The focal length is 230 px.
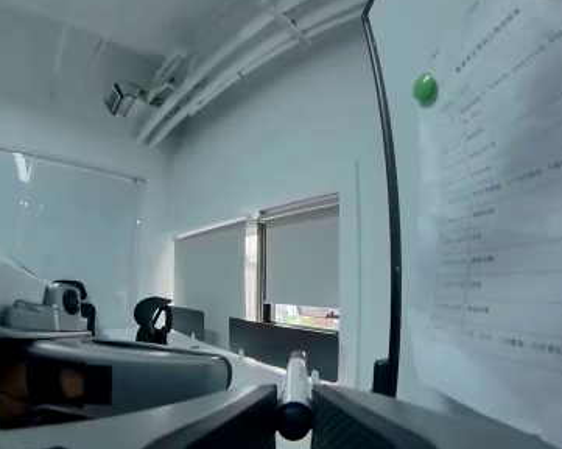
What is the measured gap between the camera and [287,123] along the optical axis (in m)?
1.62

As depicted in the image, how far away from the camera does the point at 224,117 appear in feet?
7.09

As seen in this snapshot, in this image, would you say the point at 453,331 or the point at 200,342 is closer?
the point at 453,331

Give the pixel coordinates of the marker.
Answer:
(295, 395)

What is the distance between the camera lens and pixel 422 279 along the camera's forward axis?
16.9 cm

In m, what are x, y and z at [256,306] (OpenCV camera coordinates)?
(-0.190, 0.602, 1.665)

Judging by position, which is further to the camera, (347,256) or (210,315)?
(210,315)

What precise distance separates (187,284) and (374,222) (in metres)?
1.94

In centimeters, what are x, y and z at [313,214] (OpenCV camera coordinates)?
(20.7, -6.7, 149.8)

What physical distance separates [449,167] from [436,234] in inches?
2.29

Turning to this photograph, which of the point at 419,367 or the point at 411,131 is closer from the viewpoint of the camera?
the point at 419,367

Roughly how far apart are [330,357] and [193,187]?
1.99 metres

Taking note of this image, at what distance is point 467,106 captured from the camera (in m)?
0.15

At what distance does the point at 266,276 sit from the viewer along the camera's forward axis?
1664 millimetres

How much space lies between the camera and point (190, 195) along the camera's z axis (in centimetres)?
231.0

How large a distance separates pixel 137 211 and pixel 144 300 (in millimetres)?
1744

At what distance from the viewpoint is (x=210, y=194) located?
6.840 ft

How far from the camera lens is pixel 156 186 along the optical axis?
2.60 meters
